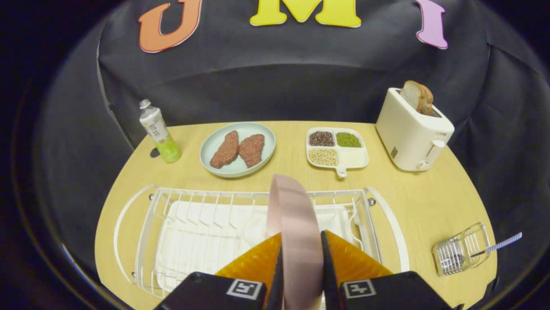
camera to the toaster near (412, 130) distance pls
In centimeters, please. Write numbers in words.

Thirty-one centimetres

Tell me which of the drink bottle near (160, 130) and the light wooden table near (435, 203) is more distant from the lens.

The drink bottle

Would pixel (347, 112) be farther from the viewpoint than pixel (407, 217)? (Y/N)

Y

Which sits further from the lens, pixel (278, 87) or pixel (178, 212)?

Pixel (278, 87)

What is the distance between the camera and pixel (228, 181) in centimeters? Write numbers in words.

Forty-three centimetres

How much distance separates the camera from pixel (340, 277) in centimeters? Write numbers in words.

Seven centimetres

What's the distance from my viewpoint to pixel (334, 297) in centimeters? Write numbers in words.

Five centimetres

